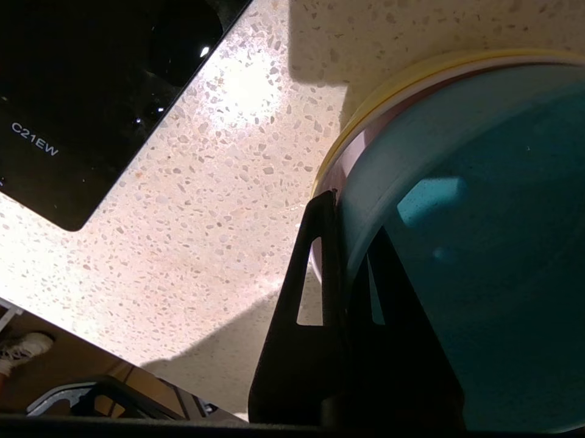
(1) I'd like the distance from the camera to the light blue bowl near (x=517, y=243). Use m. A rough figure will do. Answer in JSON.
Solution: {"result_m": 0.17}
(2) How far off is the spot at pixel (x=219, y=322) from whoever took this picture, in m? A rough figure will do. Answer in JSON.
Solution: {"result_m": 0.26}
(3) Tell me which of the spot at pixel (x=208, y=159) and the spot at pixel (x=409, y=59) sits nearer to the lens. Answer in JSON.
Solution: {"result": "spot at pixel (x=409, y=59)"}
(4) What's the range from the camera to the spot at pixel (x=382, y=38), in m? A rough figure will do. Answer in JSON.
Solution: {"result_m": 0.15}
